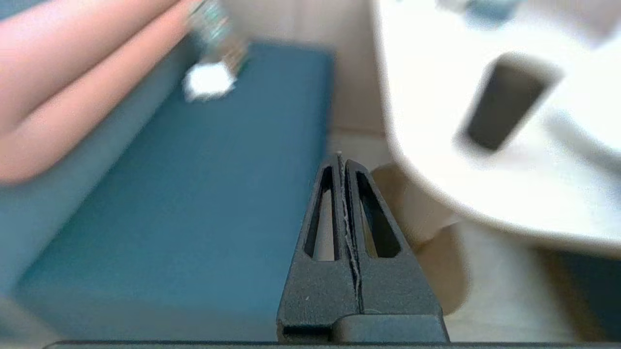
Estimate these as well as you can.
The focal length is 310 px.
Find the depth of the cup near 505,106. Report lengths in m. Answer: 0.412 metres
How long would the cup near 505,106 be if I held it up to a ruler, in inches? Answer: 4.5 inches
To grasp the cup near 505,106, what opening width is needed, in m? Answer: 0.062 metres
